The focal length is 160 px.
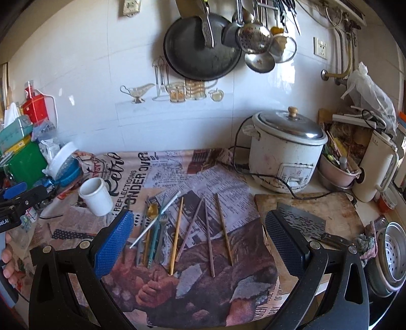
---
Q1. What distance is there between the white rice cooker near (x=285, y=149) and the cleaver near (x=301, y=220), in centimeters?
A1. 19.5

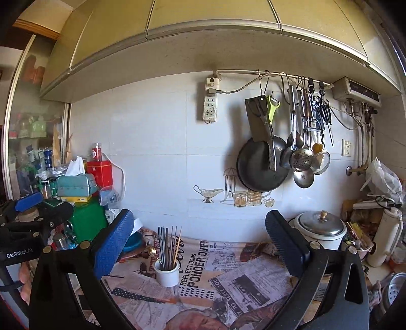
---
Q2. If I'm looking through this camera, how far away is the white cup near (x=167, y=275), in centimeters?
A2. 43.4

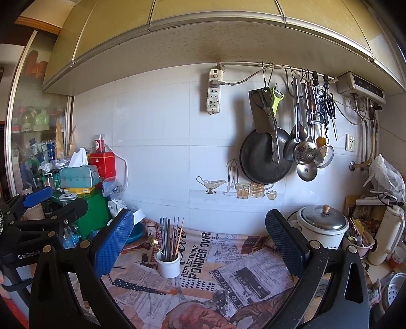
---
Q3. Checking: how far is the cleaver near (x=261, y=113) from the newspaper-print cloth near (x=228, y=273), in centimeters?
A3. 61.7

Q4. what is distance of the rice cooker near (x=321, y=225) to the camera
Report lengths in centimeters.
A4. 40.8

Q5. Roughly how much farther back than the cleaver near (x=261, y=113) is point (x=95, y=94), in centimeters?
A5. 21.9

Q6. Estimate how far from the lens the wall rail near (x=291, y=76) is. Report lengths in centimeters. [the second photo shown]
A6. 48.1

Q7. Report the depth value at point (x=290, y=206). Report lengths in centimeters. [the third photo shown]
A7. 62.9

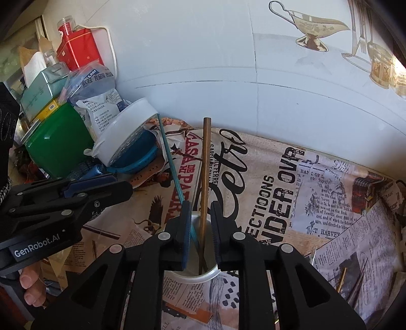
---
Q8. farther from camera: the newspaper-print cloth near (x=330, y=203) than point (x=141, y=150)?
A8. no

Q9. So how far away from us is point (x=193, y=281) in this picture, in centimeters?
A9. 13.8

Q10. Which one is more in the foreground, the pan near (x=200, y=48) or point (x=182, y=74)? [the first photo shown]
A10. pan near (x=200, y=48)

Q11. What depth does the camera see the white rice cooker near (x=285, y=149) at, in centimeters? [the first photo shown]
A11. 35.8

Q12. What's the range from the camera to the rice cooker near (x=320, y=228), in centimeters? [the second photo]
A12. 41.8

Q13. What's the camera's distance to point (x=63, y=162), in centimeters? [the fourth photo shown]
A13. 30.4

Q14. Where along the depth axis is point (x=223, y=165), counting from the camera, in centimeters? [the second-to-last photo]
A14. 66.3

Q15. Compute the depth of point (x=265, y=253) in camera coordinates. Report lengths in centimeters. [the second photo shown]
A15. 63.3

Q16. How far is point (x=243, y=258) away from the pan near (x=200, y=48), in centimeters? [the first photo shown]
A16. 55.1

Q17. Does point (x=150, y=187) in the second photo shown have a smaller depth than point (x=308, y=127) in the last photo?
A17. no

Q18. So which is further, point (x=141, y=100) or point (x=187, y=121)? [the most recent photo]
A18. point (x=187, y=121)

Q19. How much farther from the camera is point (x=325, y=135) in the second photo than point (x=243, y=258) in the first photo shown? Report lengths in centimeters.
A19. 18.9

